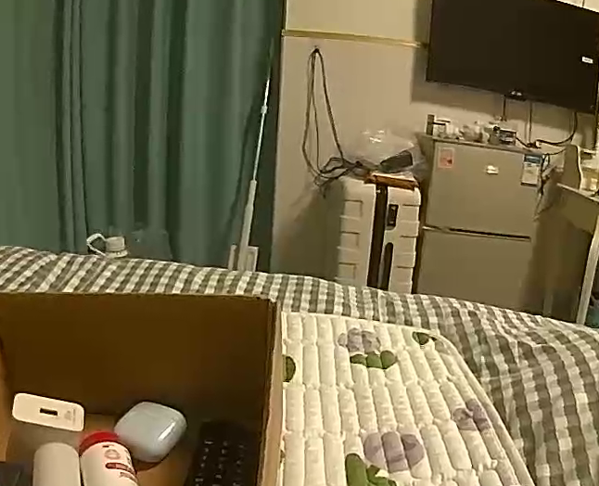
What's the camera depth reading for the spot at (337, 179) in m? No need to be exact. Answer: 2.1 m or so.
Between the spot at (385, 179) and the spot at (105, 10), which is nearer the lens? Answer: The spot at (385, 179), I think.
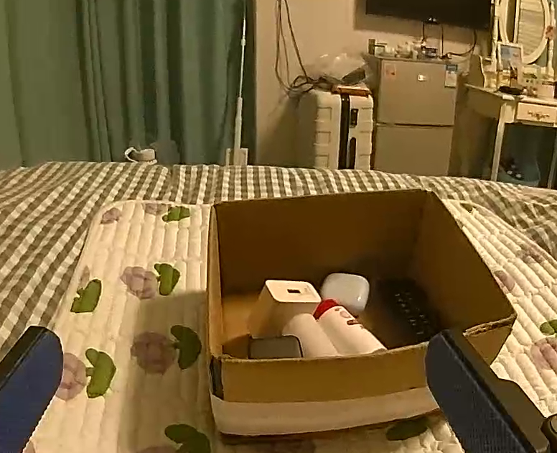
What's the camera depth reading for the spot at (123, 49) in m? No need to be exact. Answer: 2.1 m or so.
Between the spot at (93, 262) and the spot at (156, 52), which is nearer the lens? Answer: The spot at (93, 262), I think.
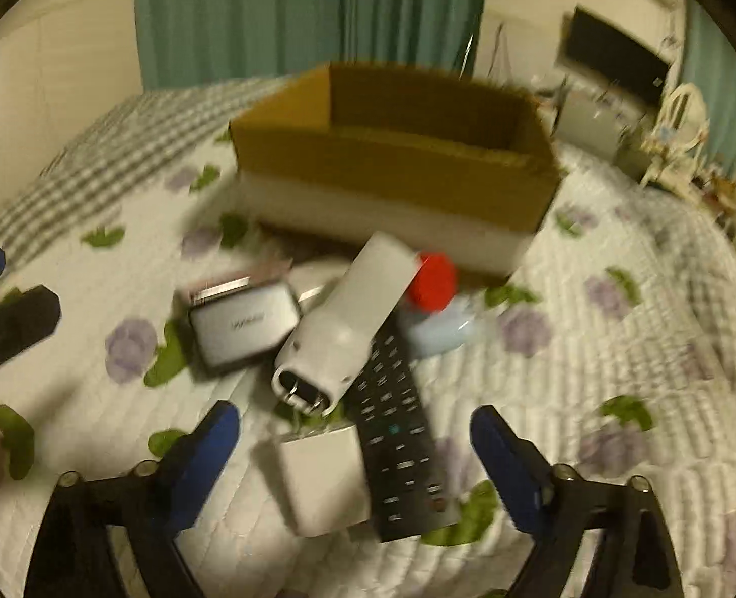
What's the camera depth reading for the spot at (395, 326) in m? No need to be exact. Answer: 0.2 m or so.
Between the spot at (571, 162) and the spot at (588, 467), which is nearer the lens? Answer: The spot at (588, 467), I think.
